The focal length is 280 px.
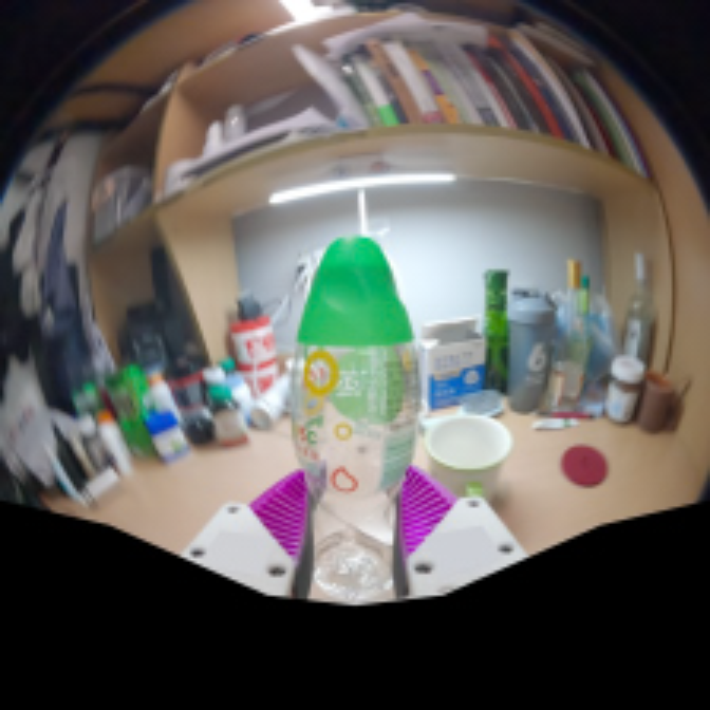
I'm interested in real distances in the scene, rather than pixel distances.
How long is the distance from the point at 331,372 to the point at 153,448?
513 mm

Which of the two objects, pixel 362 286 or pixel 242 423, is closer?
pixel 362 286

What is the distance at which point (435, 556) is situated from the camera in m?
0.06

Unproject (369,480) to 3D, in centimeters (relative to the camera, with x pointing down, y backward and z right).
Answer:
(5.1, -10.3, 0.6)

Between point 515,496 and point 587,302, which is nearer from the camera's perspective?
point 515,496

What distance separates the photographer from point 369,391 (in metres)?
0.10

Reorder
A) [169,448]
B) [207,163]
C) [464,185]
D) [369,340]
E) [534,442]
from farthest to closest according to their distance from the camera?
[464,185] → [169,448] → [534,442] → [207,163] → [369,340]

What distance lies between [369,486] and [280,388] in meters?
0.47

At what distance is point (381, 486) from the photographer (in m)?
0.10

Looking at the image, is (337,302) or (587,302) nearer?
(337,302)

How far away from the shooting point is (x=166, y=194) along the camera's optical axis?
347mm

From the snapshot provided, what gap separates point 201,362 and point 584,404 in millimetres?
805

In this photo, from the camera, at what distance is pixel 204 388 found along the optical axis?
20.80 inches

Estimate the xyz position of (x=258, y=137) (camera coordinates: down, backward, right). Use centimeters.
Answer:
(-23.3, -21.6, -10.5)

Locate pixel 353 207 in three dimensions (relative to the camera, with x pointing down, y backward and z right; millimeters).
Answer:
(-375, -643, -5)

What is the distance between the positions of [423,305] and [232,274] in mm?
493

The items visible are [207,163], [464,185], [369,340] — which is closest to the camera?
[369,340]

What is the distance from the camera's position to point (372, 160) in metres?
0.34

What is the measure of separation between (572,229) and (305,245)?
0.76 m

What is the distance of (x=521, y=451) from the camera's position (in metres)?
0.34

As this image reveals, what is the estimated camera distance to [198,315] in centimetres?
51.4

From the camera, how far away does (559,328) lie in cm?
42.2

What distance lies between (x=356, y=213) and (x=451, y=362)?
0.44 m
